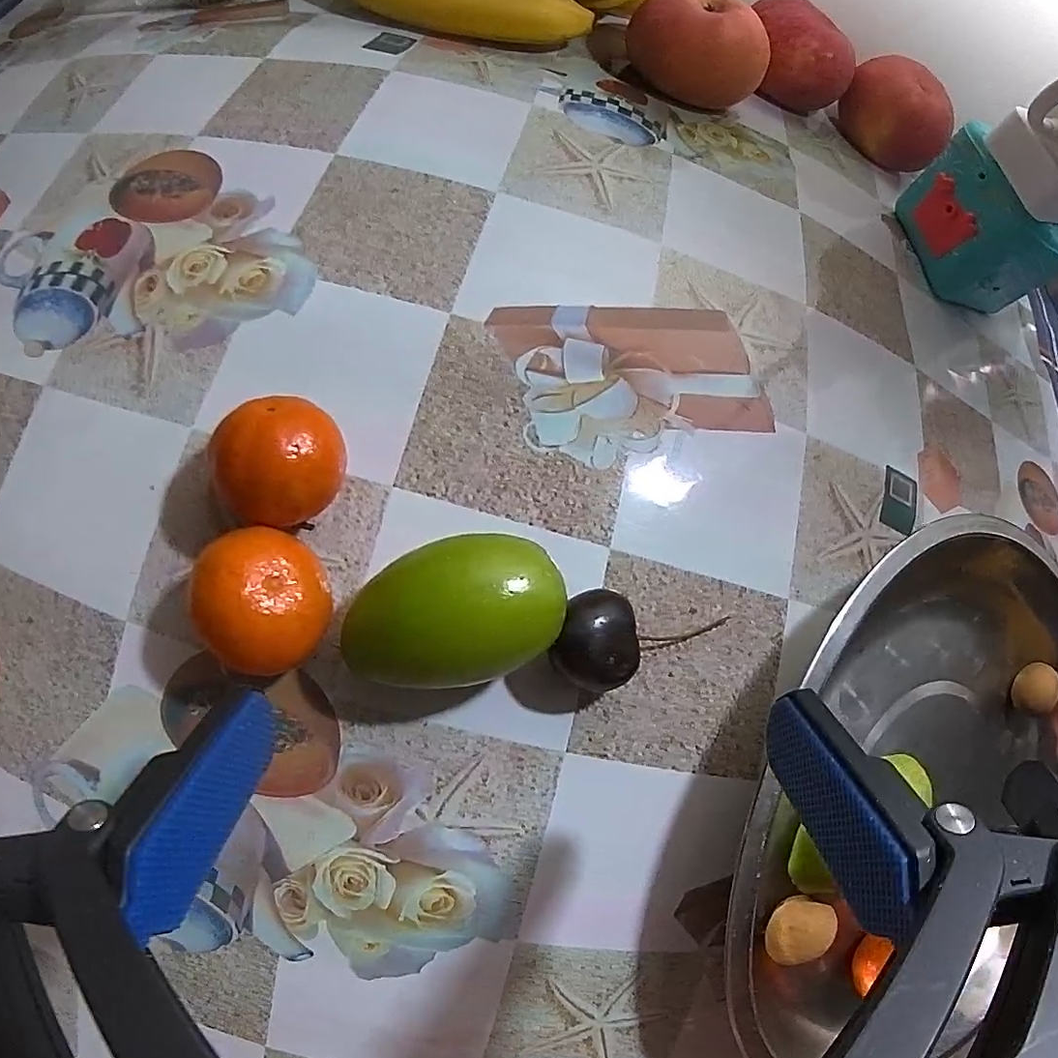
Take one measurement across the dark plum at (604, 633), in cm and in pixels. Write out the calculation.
True size ≈ 2.8 cm
Opposite edges: (581, 690), (620, 594)
Apparent size = sqrt((620 - 581)^2 + (690 - 594)^2) = 104 px
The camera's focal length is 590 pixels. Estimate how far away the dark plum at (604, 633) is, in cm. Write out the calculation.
Depth = focal length * true size / apparent size = 590 * 2.8 / 104 = 15.9 cm
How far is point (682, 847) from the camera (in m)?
0.159
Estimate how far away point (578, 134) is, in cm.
22.0
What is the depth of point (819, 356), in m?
0.213
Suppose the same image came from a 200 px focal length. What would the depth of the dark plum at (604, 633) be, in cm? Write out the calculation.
Depth = focal length * true size / apparent size = 200 * 2.8 / 104 = 5.4 cm
